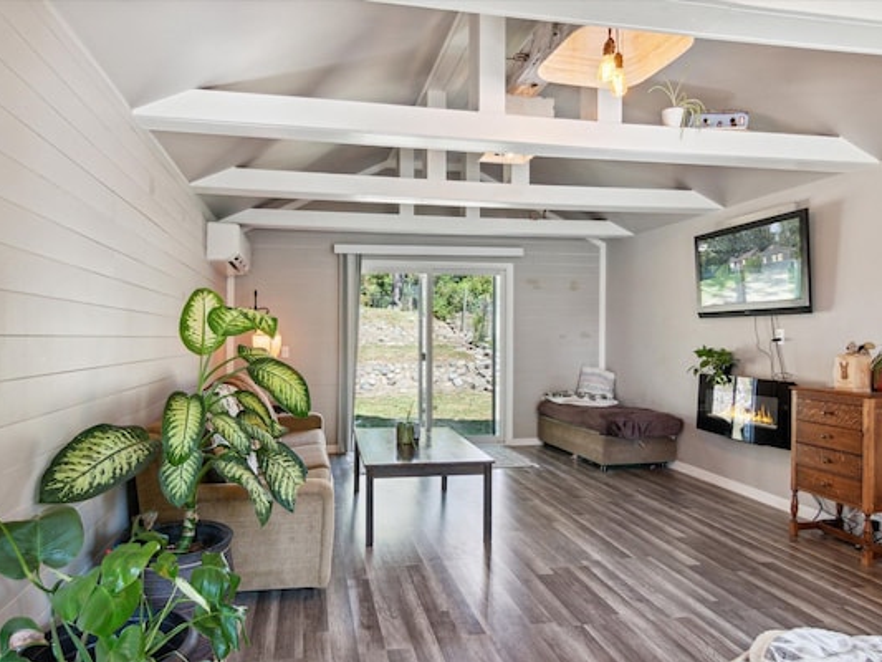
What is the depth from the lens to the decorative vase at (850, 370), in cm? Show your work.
Edge pixels: (833, 372), (871, 372)
Physical span parallel to the image plane ≈ 24.2 cm
Span in pixels = 871 - 833 = 38 px
Focal length ≈ 570 px
Distance = focal length · physical span / span in pixels = 570 · 24.2 / 38 = 363.0 cm
